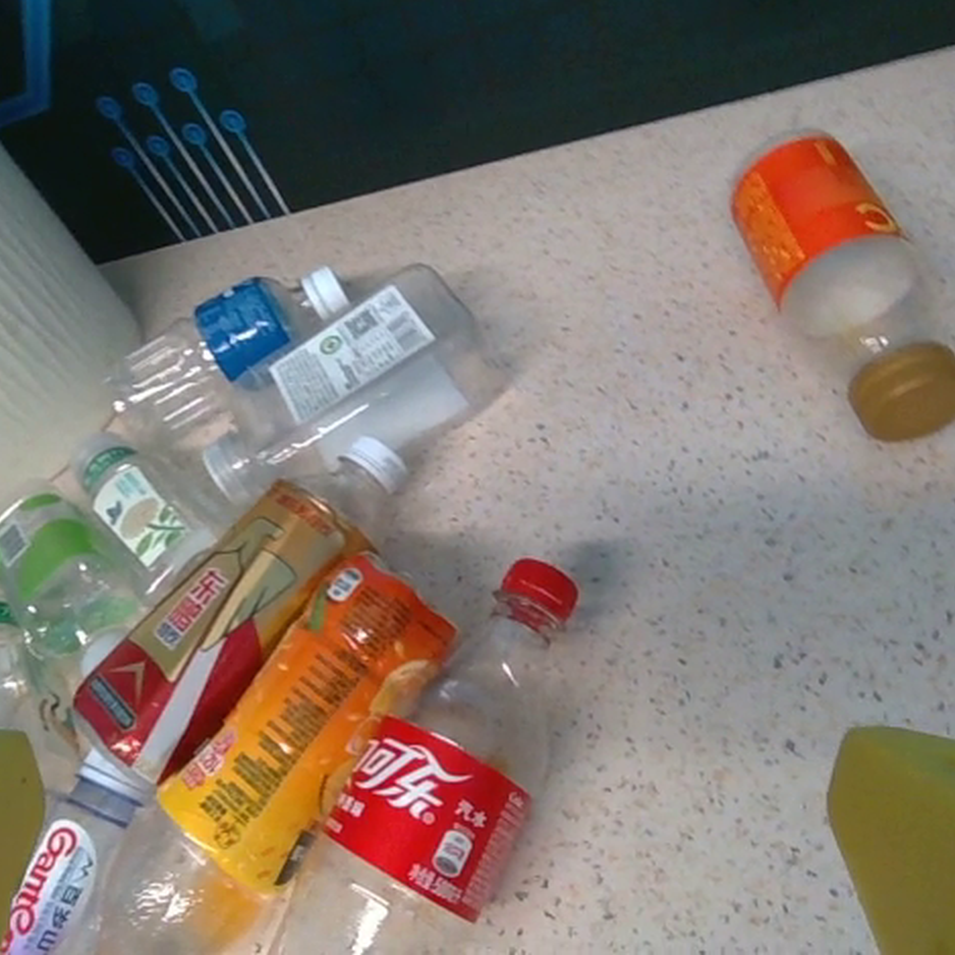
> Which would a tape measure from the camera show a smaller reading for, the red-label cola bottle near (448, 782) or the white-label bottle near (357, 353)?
the red-label cola bottle
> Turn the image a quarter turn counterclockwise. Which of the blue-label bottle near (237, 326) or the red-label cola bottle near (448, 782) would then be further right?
the red-label cola bottle
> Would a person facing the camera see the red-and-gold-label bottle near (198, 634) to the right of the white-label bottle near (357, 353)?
yes
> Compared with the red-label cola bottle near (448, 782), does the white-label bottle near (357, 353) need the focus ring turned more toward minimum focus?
no
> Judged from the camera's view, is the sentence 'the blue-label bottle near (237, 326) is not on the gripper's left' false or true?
false
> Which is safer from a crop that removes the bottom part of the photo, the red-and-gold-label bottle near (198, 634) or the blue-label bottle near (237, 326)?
the blue-label bottle
